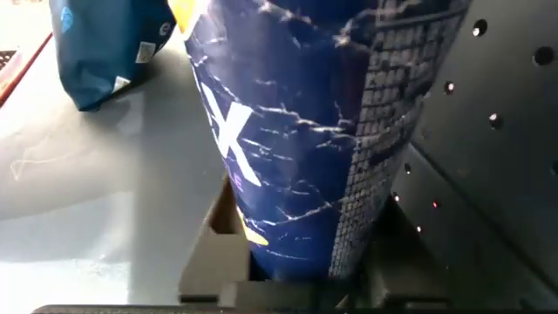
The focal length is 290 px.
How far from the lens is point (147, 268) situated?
158 mm

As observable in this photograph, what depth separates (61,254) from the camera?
16.3 cm

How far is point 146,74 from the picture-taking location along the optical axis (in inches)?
11.57

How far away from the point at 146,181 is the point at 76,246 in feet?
0.18

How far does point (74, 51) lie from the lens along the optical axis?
236mm

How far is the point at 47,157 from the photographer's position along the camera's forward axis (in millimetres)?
213

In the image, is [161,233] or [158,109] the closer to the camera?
[161,233]

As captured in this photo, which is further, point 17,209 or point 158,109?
point 158,109

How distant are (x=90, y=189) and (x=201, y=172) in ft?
0.25

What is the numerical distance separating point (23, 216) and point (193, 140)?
0.383 ft

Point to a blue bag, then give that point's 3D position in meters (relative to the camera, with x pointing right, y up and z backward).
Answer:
(104,44), at (-0.149, 0.096, -0.241)

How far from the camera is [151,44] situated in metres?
0.27

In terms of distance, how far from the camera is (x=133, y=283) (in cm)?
15.2

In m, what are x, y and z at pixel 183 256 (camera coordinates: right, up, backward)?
(-0.054, -0.057, -0.162)

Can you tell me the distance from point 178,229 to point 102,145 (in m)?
0.11

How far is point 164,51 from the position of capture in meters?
0.33

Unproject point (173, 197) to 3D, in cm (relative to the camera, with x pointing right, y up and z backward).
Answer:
(-7.0, -2.8, -19.0)
